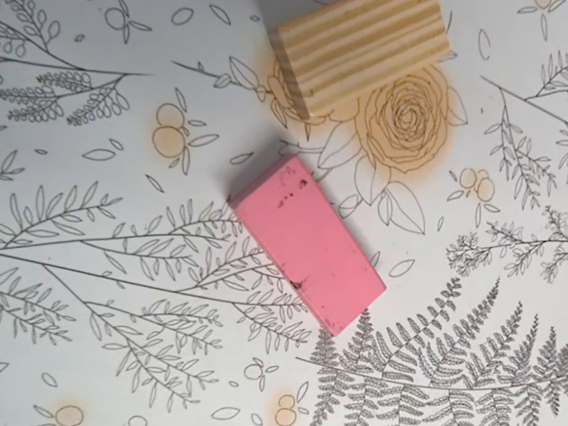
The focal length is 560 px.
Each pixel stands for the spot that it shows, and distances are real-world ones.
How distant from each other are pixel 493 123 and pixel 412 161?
0.132 feet

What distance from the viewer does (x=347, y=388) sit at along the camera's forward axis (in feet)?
0.770

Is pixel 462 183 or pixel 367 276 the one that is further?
pixel 462 183

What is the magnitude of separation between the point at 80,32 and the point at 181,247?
69mm

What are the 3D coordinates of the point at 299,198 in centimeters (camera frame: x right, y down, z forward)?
(0.7, -0.4, 20.6)

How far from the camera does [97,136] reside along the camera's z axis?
0.204m

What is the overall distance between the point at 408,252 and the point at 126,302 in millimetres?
111

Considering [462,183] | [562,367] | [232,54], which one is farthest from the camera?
[562,367]

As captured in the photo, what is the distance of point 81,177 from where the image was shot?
204 millimetres

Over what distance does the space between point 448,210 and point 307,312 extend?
0.073m

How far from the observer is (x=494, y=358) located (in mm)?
251

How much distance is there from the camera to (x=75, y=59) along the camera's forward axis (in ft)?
0.658

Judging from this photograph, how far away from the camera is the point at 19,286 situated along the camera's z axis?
0.202 metres

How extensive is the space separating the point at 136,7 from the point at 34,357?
0.371 ft

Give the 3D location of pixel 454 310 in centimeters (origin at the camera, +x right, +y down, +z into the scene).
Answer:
(7.8, 4.1, 24.3)

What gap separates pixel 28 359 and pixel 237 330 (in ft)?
0.229

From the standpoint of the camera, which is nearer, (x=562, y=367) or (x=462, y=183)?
(x=462, y=183)

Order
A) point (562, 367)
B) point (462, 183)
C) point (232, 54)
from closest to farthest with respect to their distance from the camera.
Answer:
point (232, 54)
point (462, 183)
point (562, 367)

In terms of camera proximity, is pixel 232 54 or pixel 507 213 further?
pixel 507 213

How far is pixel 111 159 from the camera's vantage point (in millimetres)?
206

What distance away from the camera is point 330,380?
23.2 centimetres

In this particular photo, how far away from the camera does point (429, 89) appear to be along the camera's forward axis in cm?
22.9

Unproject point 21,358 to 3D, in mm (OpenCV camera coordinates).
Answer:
(-87, 48, 205)
